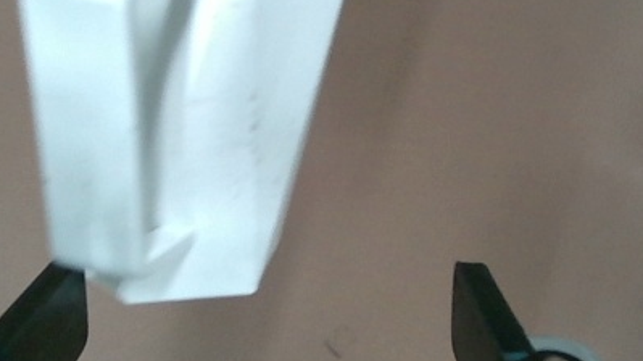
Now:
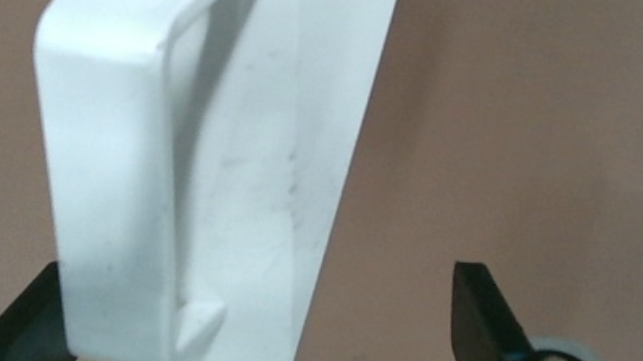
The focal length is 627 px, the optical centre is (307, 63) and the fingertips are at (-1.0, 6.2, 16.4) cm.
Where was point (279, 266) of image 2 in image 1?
[242, 198]
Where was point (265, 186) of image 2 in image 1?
[228, 123]
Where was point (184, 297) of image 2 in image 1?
[156, 221]
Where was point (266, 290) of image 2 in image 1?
[231, 219]
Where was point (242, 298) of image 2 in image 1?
[209, 226]
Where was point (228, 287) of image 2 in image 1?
[196, 215]
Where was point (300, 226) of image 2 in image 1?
[261, 162]
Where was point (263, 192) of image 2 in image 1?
[226, 129]
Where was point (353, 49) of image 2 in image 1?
[311, 4]
